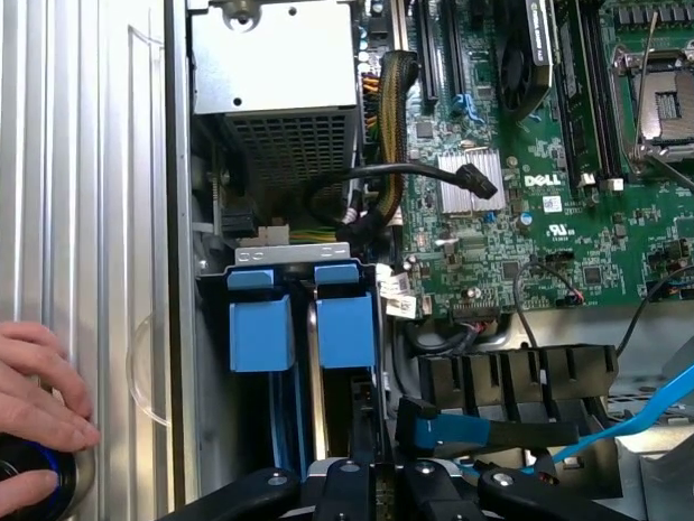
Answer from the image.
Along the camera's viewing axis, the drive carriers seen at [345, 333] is 17.0 cm out.
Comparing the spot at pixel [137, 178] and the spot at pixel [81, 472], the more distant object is the spot at pixel [137, 178].
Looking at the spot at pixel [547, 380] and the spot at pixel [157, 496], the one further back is the spot at pixel [157, 496].
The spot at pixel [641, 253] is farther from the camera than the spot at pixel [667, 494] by 11.7 cm.
